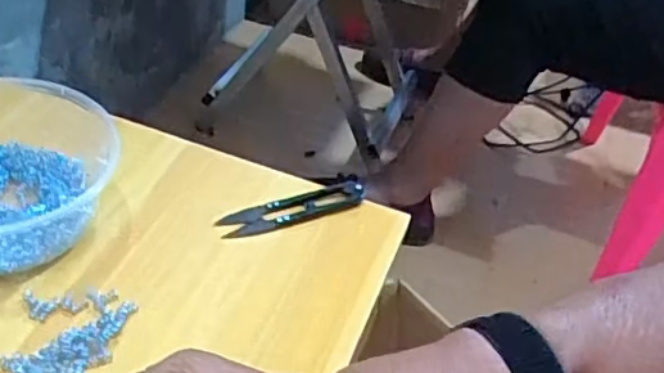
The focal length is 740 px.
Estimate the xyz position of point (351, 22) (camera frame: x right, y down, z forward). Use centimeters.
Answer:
(3.9, -34.7, 158.4)

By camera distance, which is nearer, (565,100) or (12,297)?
(12,297)

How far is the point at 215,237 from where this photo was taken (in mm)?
466

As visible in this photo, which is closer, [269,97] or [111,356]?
[111,356]

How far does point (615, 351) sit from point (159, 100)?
1103mm

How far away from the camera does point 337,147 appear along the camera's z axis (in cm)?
142.7

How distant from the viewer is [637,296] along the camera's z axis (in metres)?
0.317

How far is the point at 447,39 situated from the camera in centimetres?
167.8

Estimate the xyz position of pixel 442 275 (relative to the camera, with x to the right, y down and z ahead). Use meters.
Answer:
(0.170, 0.139, 1.152)

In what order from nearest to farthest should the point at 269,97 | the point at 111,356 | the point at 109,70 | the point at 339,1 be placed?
the point at 111,356, the point at 109,70, the point at 269,97, the point at 339,1

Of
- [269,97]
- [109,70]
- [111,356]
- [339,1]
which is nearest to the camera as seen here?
[111,356]

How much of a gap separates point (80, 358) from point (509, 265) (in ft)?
3.125

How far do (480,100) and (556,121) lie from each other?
557mm

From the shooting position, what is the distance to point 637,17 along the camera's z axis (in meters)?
1.093

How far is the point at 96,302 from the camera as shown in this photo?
0.406 meters

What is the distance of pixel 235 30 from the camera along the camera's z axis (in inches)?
65.28

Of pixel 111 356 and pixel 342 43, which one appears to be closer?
pixel 111 356

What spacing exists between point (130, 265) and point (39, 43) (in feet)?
2.240

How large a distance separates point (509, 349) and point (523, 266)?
0.948 meters

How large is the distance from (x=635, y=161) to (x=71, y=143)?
1324mm

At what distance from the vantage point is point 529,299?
1.161m

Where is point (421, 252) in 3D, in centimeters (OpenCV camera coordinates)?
(14.2, 10.6, 118.2)

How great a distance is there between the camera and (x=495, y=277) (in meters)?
1.193
